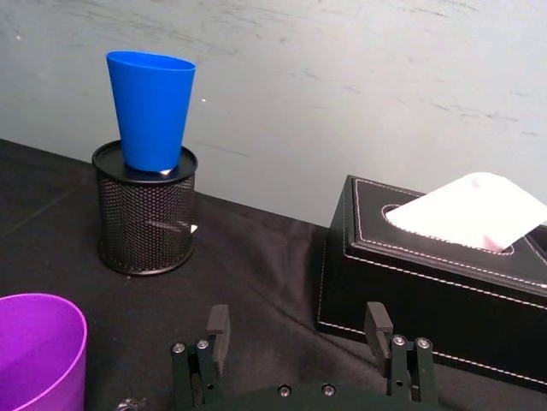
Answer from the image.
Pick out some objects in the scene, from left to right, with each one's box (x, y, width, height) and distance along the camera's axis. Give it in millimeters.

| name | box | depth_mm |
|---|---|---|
| purple plastic cup | [0, 294, 87, 117] | 178 |
| black mesh pen holder | [92, 141, 105, 134] | 273 |
| blue plastic cup | [107, 51, 89, 121] | 232 |
| black leather tissue box | [316, 176, 231, 214] | 250 |
| white tissue | [385, 173, 162, 80] | 273 |

